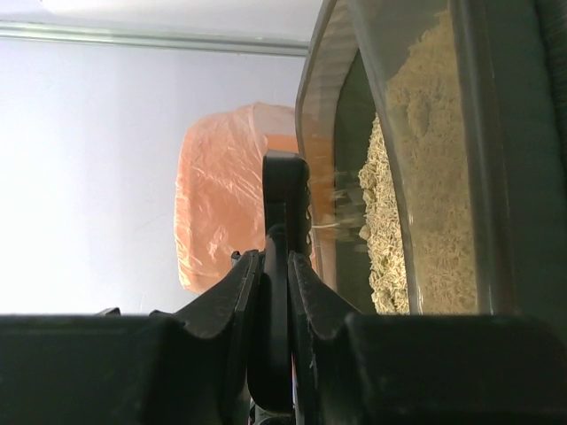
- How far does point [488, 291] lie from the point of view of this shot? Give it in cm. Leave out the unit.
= 14.0
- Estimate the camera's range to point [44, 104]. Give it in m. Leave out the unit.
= 0.827
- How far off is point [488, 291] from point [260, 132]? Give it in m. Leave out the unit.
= 0.312
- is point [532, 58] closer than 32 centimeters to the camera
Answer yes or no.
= yes
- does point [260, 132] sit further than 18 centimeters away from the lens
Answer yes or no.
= yes
